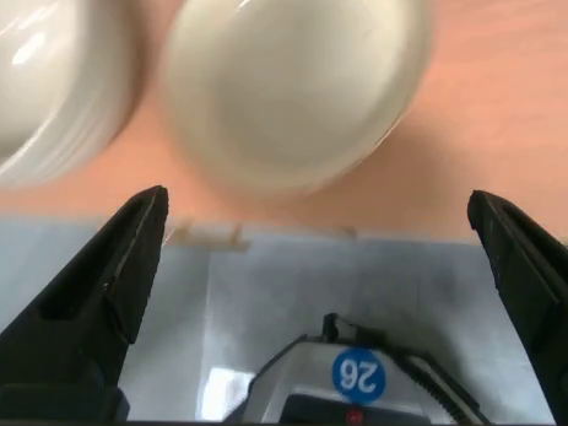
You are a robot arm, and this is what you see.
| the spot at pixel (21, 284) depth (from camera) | 20.9 inches |
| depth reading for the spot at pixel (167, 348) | 36.5 inches |
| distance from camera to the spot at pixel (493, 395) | 32.0 inches |
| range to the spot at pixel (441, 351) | 33.5 inches |
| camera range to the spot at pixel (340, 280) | 36.9 inches |
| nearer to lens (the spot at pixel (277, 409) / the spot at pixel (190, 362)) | the spot at pixel (277, 409) |
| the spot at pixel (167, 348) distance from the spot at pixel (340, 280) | 17.1 inches |
